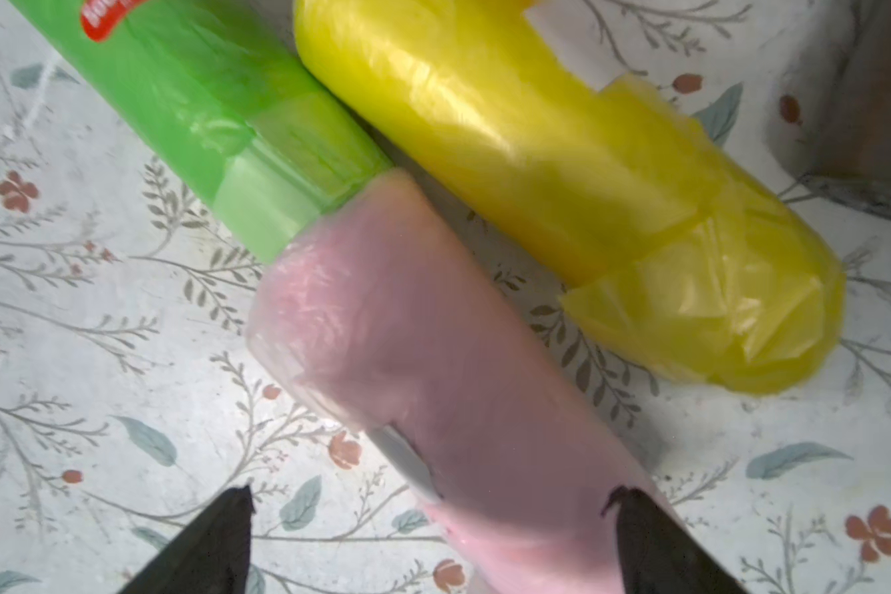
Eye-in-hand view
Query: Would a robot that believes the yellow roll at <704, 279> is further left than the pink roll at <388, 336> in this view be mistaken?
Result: yes
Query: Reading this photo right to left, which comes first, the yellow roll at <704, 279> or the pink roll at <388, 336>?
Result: the yellow roll
